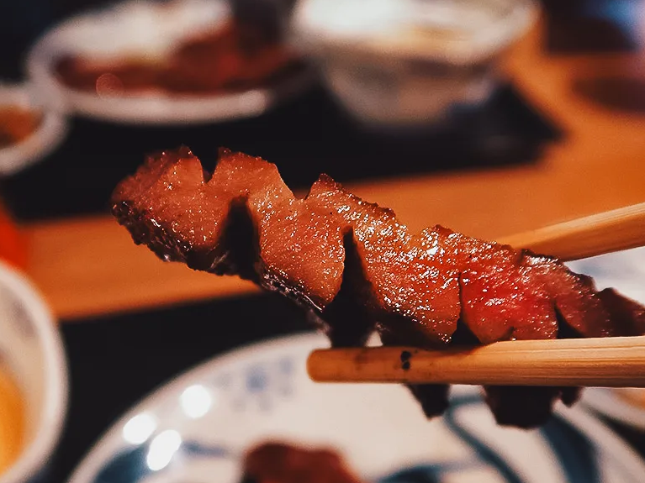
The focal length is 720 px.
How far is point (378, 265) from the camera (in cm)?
12.7
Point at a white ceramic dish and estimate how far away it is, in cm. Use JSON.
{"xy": [148, 41], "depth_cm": 43.4}
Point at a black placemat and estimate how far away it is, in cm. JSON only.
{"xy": [265, 135], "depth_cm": 36.2}
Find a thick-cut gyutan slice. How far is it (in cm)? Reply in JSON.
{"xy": [367, 265], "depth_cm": 12.7}
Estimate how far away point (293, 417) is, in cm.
24.0
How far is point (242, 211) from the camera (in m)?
0.129
